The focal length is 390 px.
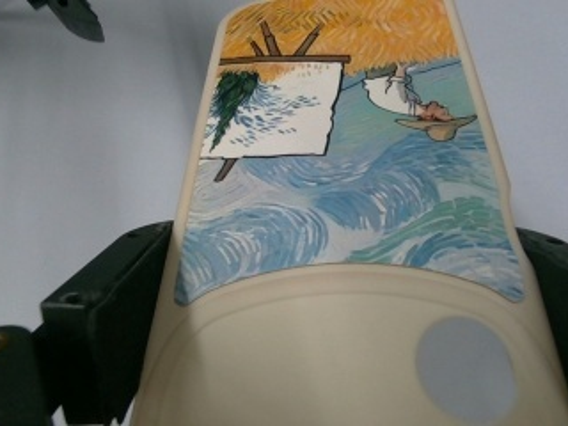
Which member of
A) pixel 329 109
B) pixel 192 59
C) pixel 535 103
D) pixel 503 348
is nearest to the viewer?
pixel 503 348

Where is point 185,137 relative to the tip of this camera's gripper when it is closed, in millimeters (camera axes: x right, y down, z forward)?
(-72, -52, 123)

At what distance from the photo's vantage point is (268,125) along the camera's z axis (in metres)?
0.092

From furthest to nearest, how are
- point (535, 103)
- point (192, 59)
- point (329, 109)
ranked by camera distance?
point (192, 59), point (535, 103), point (329, 109)

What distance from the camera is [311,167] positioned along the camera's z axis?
0.275 ft

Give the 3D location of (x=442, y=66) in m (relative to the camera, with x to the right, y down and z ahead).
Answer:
(0.039, -0.036, 0.094)

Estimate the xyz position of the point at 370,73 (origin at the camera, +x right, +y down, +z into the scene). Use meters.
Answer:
(0.022, -0.035, 0.096)

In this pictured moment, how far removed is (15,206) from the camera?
0.226m

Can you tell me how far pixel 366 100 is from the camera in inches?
3.59

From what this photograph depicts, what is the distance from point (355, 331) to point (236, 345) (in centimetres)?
2.1

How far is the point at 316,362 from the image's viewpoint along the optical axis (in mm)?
65

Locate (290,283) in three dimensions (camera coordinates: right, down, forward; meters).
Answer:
(0.001, 0.013, 0.071)

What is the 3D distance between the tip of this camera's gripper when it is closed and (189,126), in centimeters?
15.7

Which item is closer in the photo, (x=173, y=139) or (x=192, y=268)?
(x=192, y=268)

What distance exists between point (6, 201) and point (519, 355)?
0.859ft

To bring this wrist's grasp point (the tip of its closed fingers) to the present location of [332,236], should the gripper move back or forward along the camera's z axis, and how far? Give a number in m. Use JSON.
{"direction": "back", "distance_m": 0.037}

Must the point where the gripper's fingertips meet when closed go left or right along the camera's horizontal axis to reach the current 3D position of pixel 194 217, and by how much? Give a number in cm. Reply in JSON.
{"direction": "left", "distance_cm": 3.2}

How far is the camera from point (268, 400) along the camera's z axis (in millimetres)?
62

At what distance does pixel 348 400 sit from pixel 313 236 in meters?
0.029

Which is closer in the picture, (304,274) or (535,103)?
(304,274)

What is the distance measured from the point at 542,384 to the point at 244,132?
0.076 meters

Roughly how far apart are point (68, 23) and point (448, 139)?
145mm

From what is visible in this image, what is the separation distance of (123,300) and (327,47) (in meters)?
0.080

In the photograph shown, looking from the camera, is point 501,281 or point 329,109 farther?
point 329,109

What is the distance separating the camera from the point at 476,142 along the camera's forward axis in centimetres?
8.1

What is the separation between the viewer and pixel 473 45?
0.802ft

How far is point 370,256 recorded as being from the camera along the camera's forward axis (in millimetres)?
72
